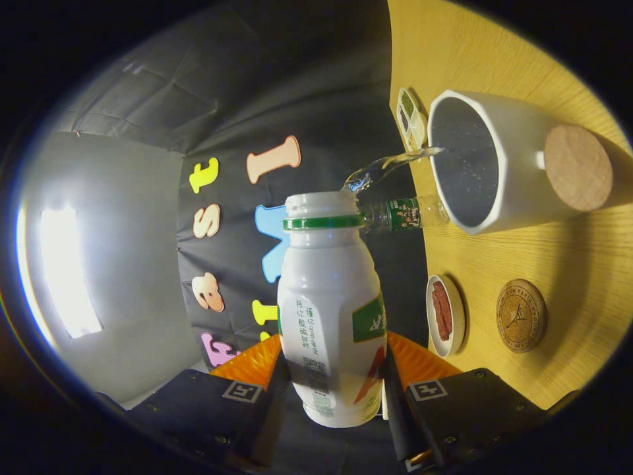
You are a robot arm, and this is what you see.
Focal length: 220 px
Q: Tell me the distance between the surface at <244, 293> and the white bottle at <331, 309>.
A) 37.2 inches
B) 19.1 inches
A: A
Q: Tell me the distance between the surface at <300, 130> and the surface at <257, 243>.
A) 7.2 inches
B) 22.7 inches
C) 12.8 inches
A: B
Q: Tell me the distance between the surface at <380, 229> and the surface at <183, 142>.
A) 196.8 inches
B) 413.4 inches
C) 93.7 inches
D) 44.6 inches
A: D
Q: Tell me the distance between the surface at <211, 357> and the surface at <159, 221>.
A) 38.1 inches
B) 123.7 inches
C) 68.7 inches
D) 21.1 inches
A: A
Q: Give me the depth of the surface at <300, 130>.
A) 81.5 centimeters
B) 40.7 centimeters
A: A
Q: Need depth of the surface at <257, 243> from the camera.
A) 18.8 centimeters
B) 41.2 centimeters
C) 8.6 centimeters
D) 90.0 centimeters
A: D
